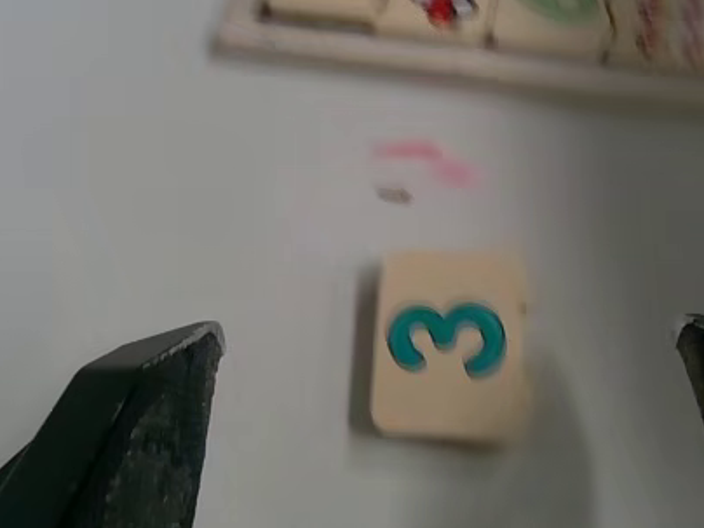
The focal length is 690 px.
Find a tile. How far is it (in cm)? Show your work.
Pixel: (450, 316)
Opposite edges: (373, 348), (523, 348)
Span in pixels = 523 − 373 = 150 px
Real span ≈ 2.7 cm
Distance from the camera = focal length × real span / span in pixels = 690 × 2.7 / 150 = 12.4 cm
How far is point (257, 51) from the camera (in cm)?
16.5
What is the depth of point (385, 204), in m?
0.144
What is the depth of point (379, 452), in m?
0.119
